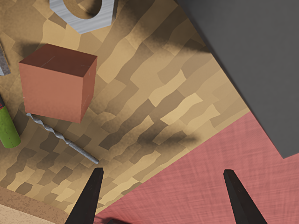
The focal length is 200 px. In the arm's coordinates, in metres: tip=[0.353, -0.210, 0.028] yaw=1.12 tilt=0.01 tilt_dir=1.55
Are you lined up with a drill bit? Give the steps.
Drill bit: at (65, 140)
Going straight down, the gripper lands at: (161, 139)
Offset right in the picture ≈ -0.069 m
Offset up in the picture ≈ 0.001 m
Picture right, in the arm's axes = (cos(yaw), sin(yaw)) = (cos(1.12), sin(1.12)) = (0.436, 0.900)
Picture up, in the arm's axes = (-sin(yaw), cos(yaw)) = (-0.900, 0.436)
Move = offset right × picture right + offset up × picture up = -0.069 × (0.436, 0.900) + 0.001 × (-0.900, 0.436) = (-0.031, -0.062) m
New position = tip + move = (0.353, -0.210) + (-0.031, -0.062) = (0.322, -0.272) m
Length of the move = √((-0.031)² + (-0.062)²) = 0.069 m
Lined up (within 0.02 m)? 0.069 ≥ 0.02, so no
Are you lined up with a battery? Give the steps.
Battery: at (7, 128)
Going straight down, the gripper lands at: (161, 139)
Offset right in the picture ≈ -0.102 m
Offset up in the picture ≈ 0.017 m
Picture right, in the arm's axes = (cos(yaw), sin(yaw)) = (cos(1.12), sin(1.12)) = (0.436, 0.900)
Picture up, in the arm's axes = (-sin(yaw), cos(yaw)) = (-0.900, 0.436)
Move = offset right × picture right + offset up × picture up = -0.102 × (0.436, 0.900) + 0.017 × (-0.900, 0.436) = (-0.060, -0.084) m
New position = tip + move = (0.353, -0.210) + (-0.060, -0.084) = (0.293, -0.294) m
Length of the move = √((-0.060)² + (-0.084)²) = 0.103 m
Lined up (within 0.02 m)? 0.103 ≥ 0.02, so no
